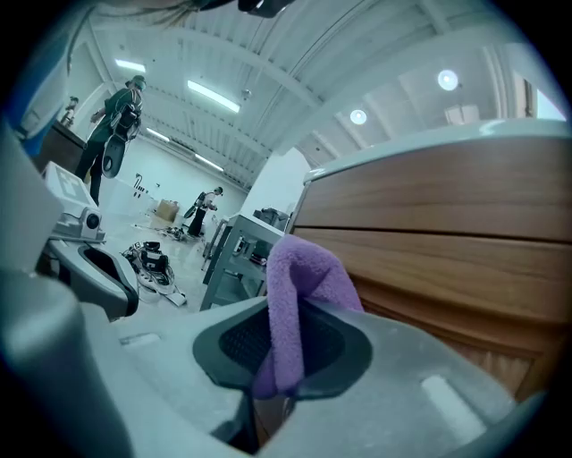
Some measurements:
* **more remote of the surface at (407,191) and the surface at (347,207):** the surface at (347,207)
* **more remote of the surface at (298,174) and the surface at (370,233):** the surface at (298,174)
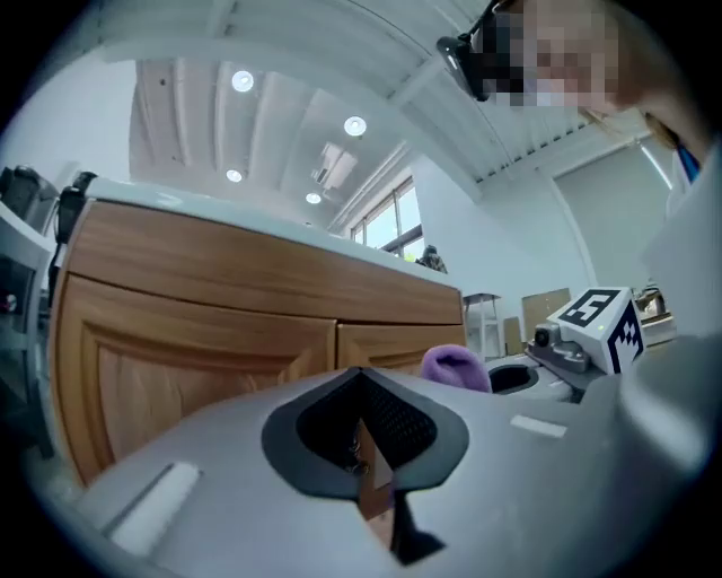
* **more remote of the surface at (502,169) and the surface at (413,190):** the surface at (413,190)
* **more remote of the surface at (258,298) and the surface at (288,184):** the surface at (288,184)
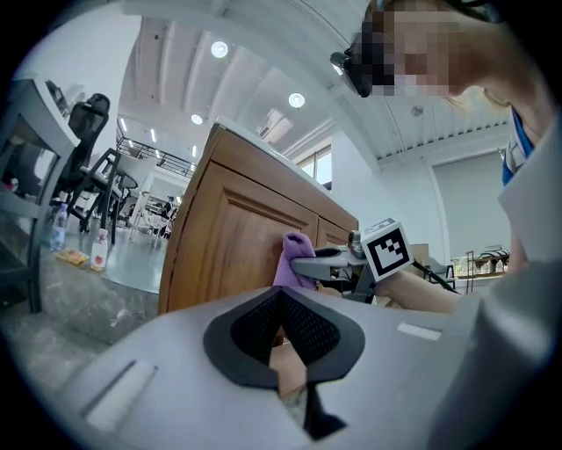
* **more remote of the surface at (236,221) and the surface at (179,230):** the surface at (236,221)
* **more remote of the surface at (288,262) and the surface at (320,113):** the surface at (320,113)
